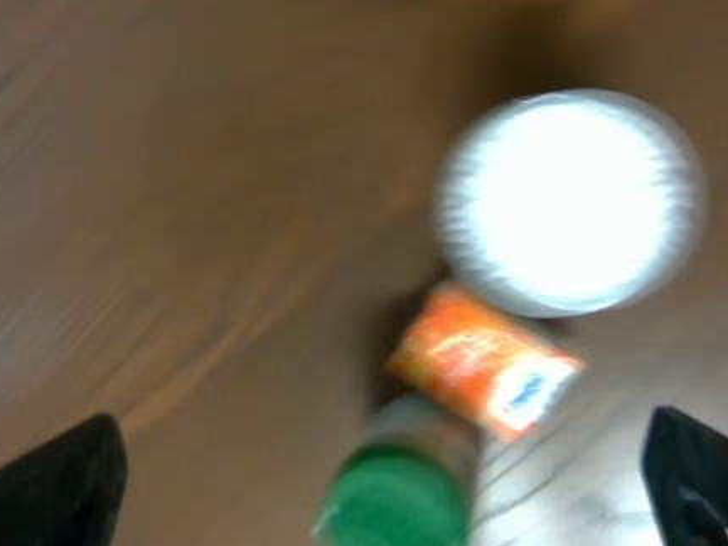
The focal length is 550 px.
Lining my fingers up with the green-lidded jar takes a sideways move of 0.9 cm right.
Measured in the wrist cam image, the green-lidded jar's vertical distance from the end effector's aim line is 11.4 cm down.
Along where the gripper points, the separation between its tips and the green-lidded jar is 8.5 cm.
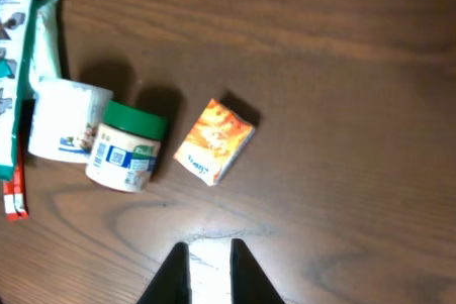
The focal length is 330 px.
Lining my fingers up with the green-lidded jar takes a sideways move of 7.1 cm left.
Measured in the wrist cam image, the green packet at pixel (5,24)'s vertical distance from the end effector's aim line is 4.4 cm up.
Along where the gripper points, the separation between its tips and the green-lidded jar is 22.3 cm.
